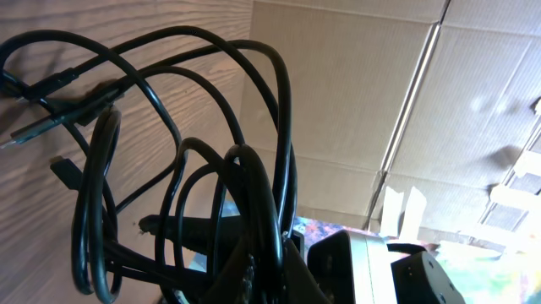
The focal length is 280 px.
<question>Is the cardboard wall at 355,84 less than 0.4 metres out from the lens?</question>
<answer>No.</answer>
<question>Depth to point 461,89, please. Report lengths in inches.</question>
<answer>It's about 25.4 inches away.</answer>
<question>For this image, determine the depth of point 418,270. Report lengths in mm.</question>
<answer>The camera is 179 millimetres from point 418,270.</answer>
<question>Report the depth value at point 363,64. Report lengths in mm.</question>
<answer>The camera is 655 millimetres from point 363,64.</answer>
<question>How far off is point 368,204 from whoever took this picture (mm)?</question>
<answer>Roughly 839 millimetres from the viewpoint.</answer>
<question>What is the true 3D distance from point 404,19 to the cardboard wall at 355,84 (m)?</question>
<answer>0.170 metres or so.</answer>
